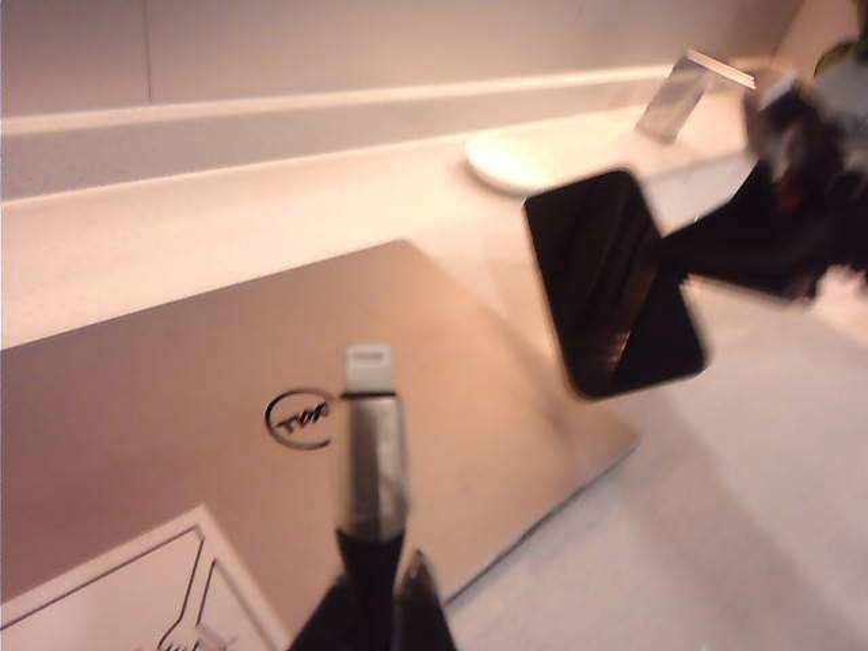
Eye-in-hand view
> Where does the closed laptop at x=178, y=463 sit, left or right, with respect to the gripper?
Left, judging by the image.
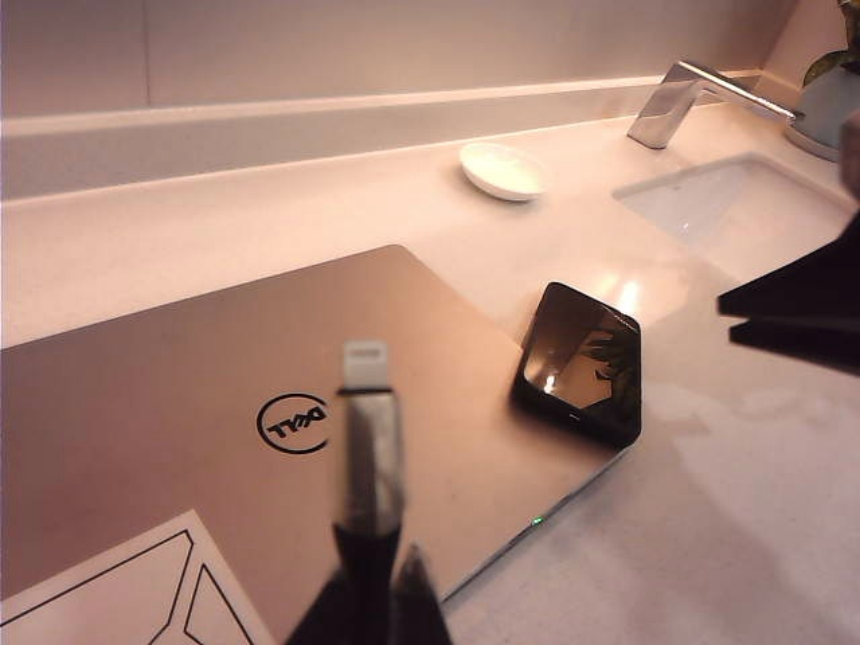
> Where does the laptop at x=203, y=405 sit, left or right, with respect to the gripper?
Left, judging by the image.
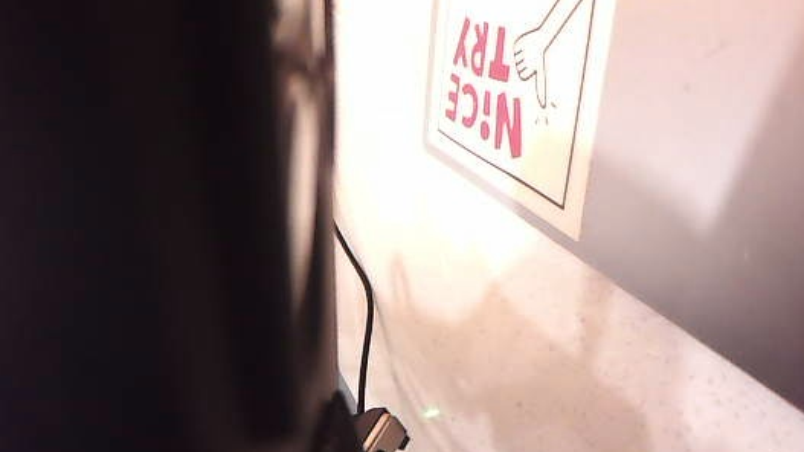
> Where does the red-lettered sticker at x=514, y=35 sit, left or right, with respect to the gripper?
Right, judging by the image.
